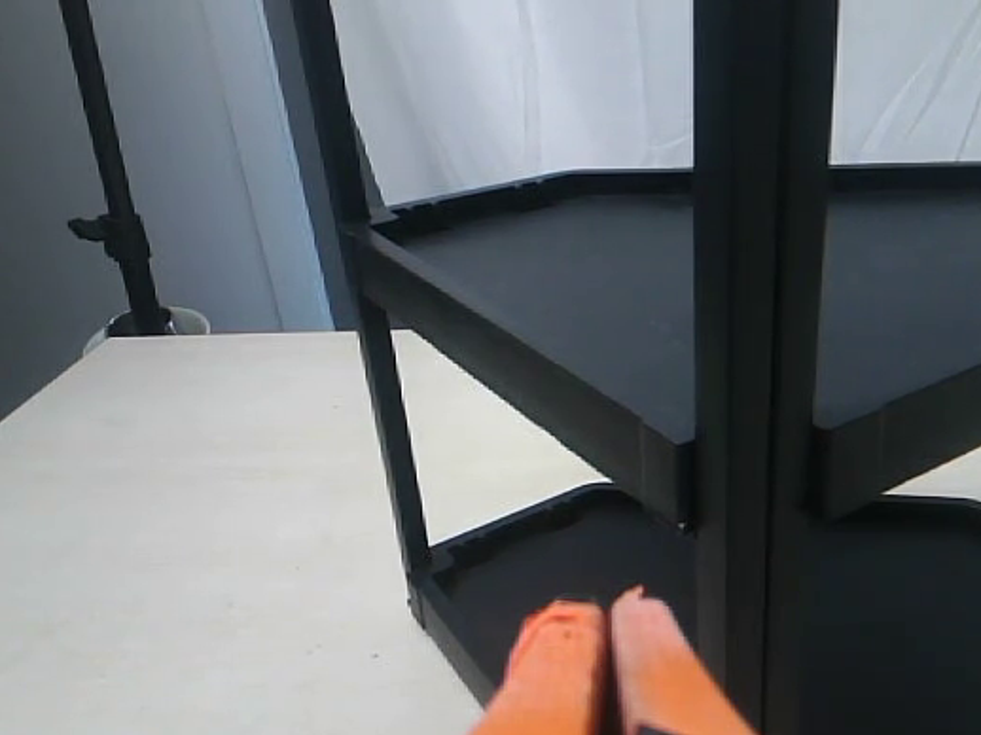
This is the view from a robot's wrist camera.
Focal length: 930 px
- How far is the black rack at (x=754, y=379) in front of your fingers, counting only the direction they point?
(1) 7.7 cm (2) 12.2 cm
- (1) 7.7 cm
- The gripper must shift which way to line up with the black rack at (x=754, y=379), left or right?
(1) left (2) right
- (2) right
